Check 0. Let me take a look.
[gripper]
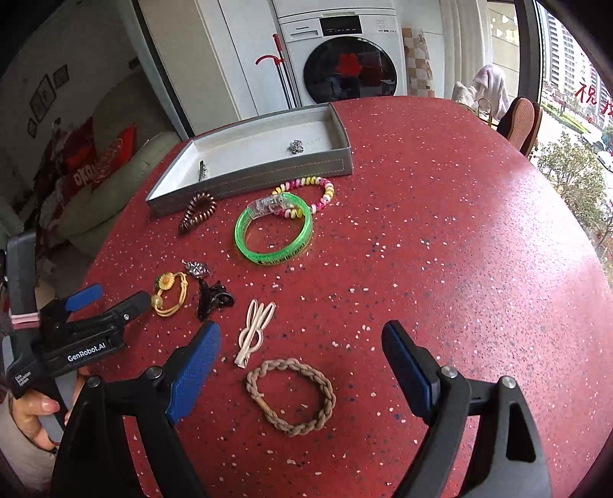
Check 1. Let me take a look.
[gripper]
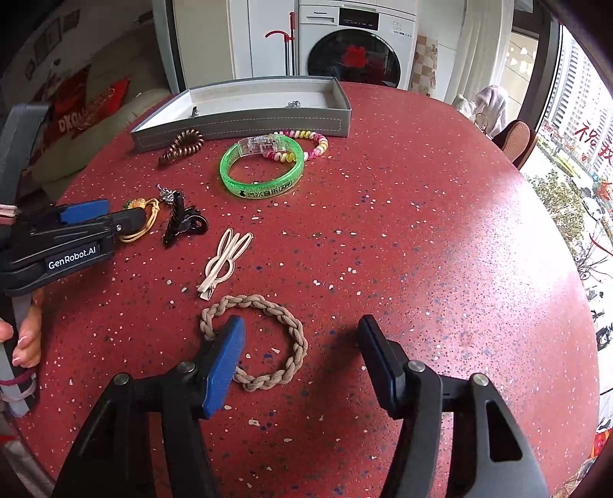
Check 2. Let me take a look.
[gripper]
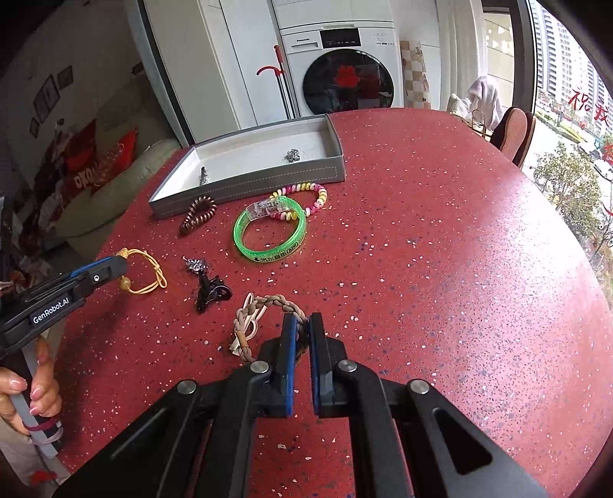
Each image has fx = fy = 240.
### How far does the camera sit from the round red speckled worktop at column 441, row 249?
19.0 cm, roughly.

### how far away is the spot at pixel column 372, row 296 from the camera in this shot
Approximately 17.9 cm.

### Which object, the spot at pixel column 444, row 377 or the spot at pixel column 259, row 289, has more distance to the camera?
That's the spot at pixel column 259, row 289.

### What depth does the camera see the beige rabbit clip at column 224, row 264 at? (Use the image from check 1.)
The depth is 15.0 cm.

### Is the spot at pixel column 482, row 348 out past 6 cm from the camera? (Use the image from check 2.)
Yes.

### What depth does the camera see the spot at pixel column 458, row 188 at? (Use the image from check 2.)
It's 24.0 cm away.

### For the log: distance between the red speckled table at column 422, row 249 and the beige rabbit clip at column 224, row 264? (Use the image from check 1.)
Roughly 14.0 cm.

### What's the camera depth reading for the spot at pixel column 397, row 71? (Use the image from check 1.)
Roughly 86.8 cm.

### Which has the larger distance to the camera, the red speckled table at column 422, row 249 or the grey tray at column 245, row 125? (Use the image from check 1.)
The grey tray is further.

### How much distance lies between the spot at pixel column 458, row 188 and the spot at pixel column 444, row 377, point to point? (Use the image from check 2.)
About 23.1 cm apart.

